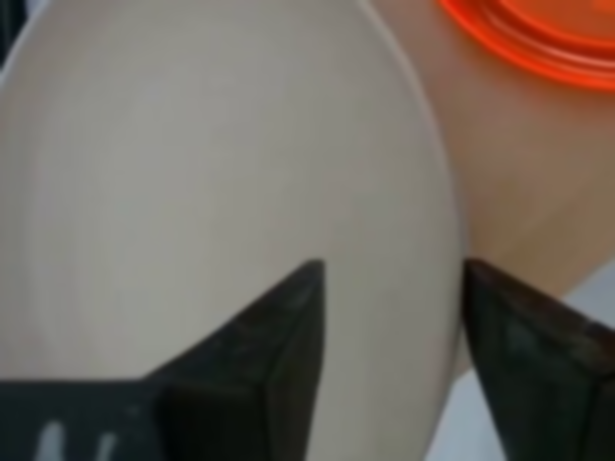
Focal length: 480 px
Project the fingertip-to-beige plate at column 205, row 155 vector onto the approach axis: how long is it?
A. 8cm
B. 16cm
A
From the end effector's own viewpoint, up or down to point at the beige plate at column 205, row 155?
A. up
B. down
A
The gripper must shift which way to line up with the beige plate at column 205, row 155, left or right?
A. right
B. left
B
